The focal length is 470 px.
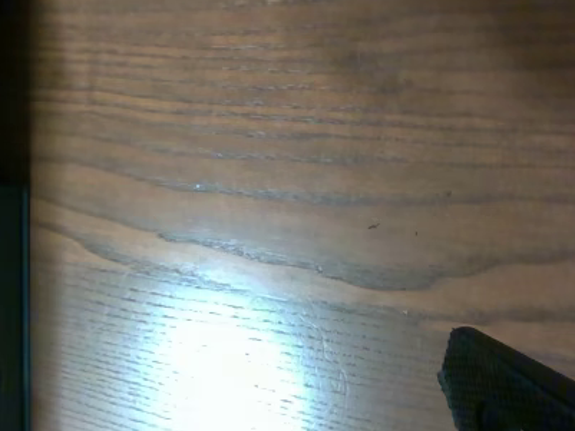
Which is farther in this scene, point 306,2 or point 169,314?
point 169,314

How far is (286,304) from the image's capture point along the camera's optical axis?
0.736ft

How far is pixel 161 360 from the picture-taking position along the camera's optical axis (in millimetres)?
240

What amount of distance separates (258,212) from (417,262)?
73 mm

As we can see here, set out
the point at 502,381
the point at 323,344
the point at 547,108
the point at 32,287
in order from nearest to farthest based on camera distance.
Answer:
the point at 502,381 < the point at 547,108 < the point at 323,344 < the point at 32,287

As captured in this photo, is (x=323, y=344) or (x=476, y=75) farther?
(x=323, y=344)

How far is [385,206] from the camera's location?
210mm

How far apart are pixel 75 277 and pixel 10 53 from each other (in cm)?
12.6

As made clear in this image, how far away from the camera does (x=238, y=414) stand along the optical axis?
0.780 ft

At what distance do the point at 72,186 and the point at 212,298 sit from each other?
0.312 ft

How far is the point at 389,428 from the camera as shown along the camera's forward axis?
226mm

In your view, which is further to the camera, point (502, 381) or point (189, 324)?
point (189, 324)

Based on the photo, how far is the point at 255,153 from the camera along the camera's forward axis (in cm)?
21.5

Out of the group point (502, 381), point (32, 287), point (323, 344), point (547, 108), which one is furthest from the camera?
point (32, 287)

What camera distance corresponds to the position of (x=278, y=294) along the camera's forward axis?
0.224 meters

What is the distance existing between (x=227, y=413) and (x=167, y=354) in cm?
4.3

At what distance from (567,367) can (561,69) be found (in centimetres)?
11.9

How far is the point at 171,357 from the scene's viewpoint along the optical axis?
23.9cm

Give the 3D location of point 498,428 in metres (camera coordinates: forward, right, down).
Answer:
(0.086, 0.035, 0.036)

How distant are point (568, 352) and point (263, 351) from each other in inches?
5.00

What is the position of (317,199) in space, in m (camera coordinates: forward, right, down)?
(0.214, 0.013, -0.007)

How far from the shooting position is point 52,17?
220 mm

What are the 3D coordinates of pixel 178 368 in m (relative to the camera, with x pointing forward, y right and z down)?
(0.239, -0.057, 0.080)
